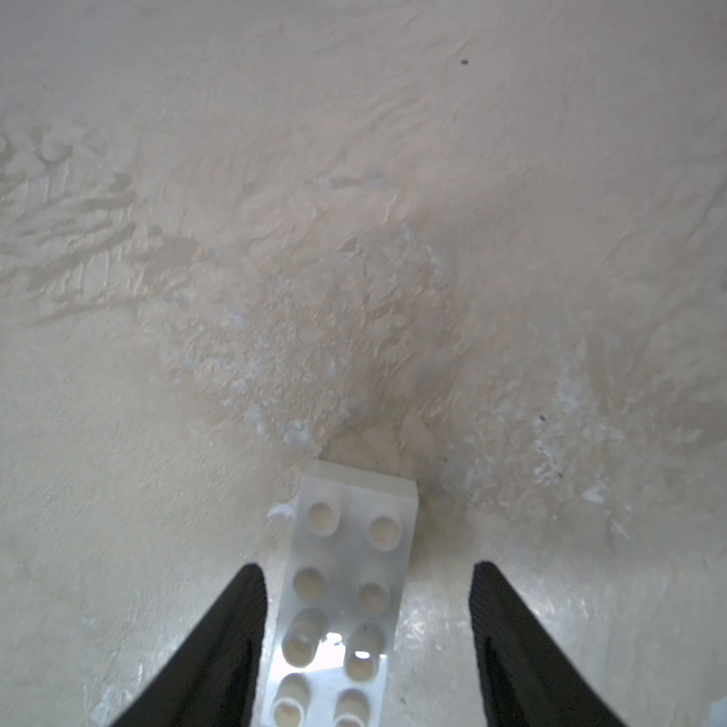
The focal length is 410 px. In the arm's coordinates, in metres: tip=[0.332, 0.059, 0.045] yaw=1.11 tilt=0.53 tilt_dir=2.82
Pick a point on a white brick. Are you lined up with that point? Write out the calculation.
White brick: pixel (354, 521)
Spot straight below the gripper: (373, 573)
Offset right in the image ≈ -0.005 m
Offset up in the image ≈ 0.012 m
Image right, in the arm's axes = (cos(yaw), sin(yaw)) = (cos(1.11), sin(1.11)) = (0.445, 0.896)
Image up, in the arm's axes = (-sin(yaw), cos(yaw)) = (-0.896, 0.445)
Move = offset right × image right + offset up × image up = -0.005 × (0.445, 0.896) + 0.012 × (-0.896, 0.445) = (-0.013, 0.001) m
New position = tip + move = (0.332, 0.059) + (-0.013, 0.001) = (0.319, 0.060) m
Length of the move = √((-0.013)² + 0.001²) = 0.013 m
Lined up (within 0.02 m)? 0.013 < 0.02, so yes
